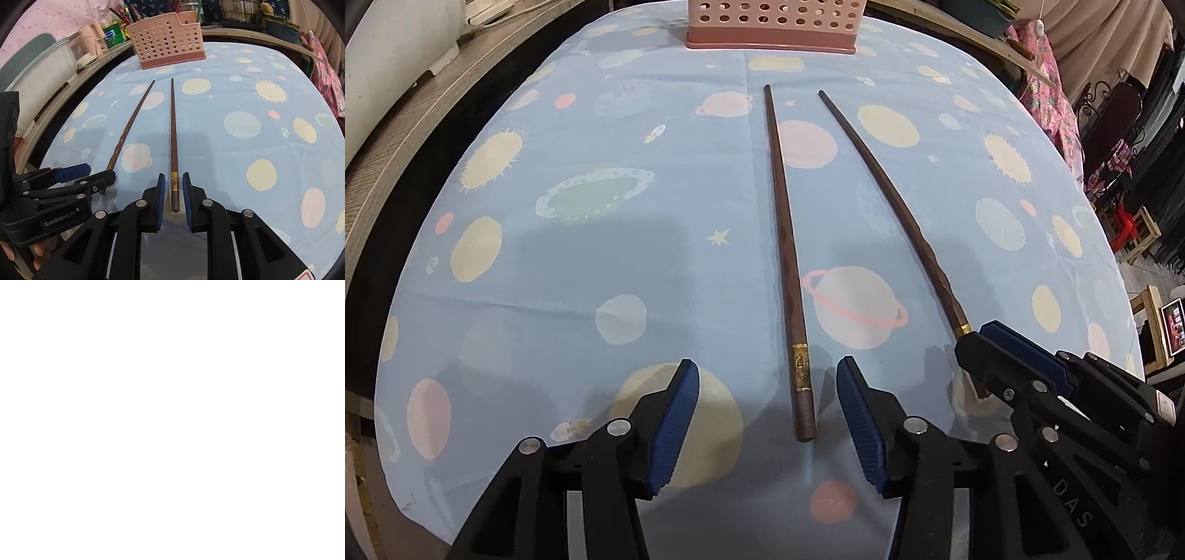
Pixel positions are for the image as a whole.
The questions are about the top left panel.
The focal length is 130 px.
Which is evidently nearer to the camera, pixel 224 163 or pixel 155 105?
pixel 224 163

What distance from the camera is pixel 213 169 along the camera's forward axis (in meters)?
0.130

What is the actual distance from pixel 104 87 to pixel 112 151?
267mm

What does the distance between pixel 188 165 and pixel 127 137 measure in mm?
100

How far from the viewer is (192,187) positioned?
0.096m

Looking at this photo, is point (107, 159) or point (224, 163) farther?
point (107, 159)

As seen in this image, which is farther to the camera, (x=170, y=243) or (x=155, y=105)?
(x=155, y=105)

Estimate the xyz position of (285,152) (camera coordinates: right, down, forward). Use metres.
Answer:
(0.130, 0.009, 0.114)

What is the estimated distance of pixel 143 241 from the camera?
0.337 ft

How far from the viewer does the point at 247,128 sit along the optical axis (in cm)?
14.6

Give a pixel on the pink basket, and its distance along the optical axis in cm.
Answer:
(168, 39), 25.6 cm

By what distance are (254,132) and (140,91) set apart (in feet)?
0.726

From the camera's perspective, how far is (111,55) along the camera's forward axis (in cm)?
40.4

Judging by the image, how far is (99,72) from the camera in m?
0.400

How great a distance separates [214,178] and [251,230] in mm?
76

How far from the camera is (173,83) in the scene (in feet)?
0.778

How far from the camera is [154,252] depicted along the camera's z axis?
94 millimetres

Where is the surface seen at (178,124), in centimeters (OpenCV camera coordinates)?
(0.7, -2.8, 17.6)
